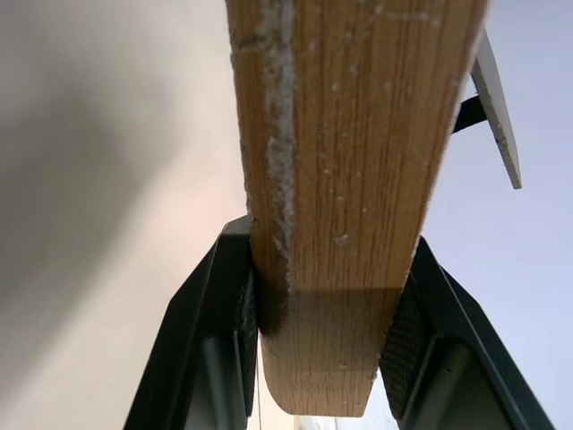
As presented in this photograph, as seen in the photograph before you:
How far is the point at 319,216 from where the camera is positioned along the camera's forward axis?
56 millimetres

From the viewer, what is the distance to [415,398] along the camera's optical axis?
0.208 ft

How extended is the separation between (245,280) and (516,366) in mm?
47

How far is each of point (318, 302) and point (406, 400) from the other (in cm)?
2.5

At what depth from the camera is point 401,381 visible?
0.221ft

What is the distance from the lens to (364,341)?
7.3 cm

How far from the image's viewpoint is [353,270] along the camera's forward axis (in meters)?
0.061

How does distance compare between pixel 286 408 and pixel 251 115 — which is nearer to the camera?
pixel 251 115

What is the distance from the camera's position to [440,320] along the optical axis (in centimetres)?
5.7

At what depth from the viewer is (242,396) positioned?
6.4 centimetres

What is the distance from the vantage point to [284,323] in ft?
0.231

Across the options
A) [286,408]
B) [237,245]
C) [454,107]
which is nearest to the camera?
[454,107]

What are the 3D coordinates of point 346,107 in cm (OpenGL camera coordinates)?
(0.9, 1.5, -5.0)

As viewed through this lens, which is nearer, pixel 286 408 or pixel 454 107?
pixel 454 107

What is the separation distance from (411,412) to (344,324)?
0.020 meters

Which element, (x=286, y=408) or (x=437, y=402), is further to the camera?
(x=286, y=408)

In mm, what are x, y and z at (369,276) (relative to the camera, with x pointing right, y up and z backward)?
(15, -11, -62)

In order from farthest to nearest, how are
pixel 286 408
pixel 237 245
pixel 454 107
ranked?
pixel 286 408 → pixel 237 245 → pixel 454 107

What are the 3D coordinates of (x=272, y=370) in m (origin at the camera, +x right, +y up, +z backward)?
(-0.002, -0.039, -0.087)

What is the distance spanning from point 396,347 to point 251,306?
0.097 feet

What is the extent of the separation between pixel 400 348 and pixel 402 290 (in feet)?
0.039

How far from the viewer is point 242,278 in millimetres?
62
